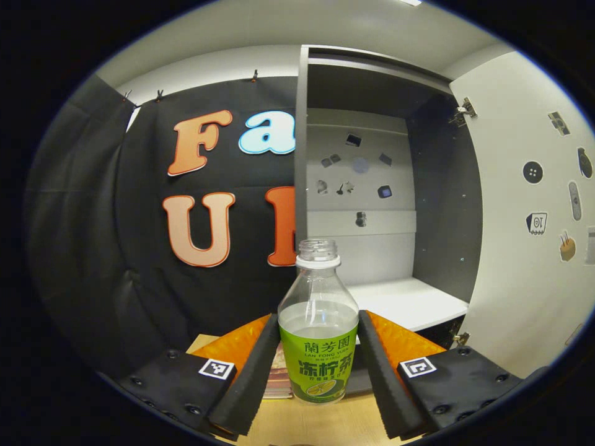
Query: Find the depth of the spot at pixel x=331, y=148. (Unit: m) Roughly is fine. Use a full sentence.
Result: From the viewpoint of this photo, the spot at pixel x=331, y=148 is 0.52 m away.
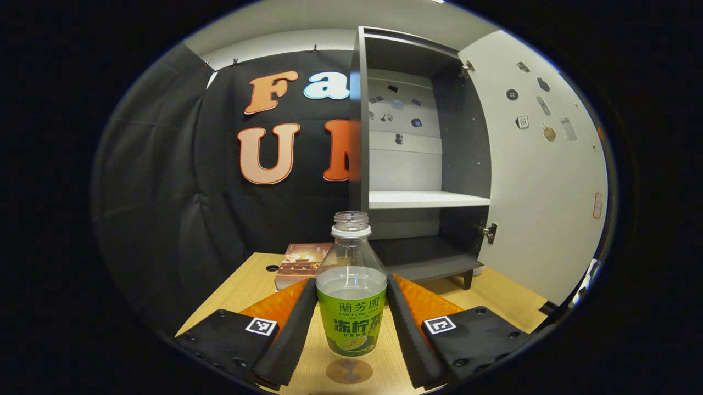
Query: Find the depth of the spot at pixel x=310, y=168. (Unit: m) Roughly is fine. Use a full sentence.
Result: From the viewpoint of this photo, the spot at pixel x=310, y=168 is 0.74 m away.
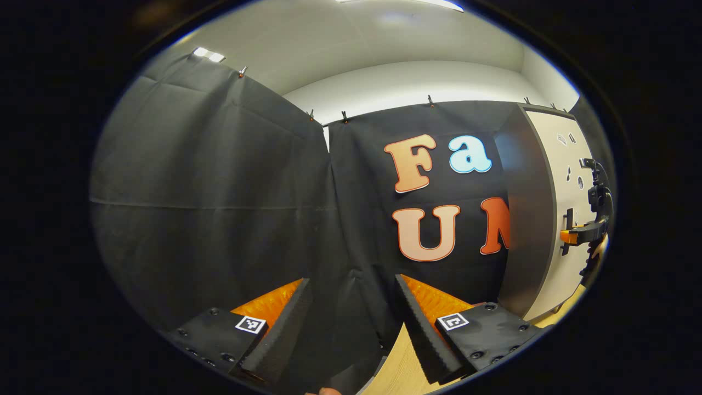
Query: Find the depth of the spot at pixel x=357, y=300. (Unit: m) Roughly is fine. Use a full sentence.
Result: From the viewpoint of this photo, the spot at pixel x=357, y=300 is 0.79 m away.
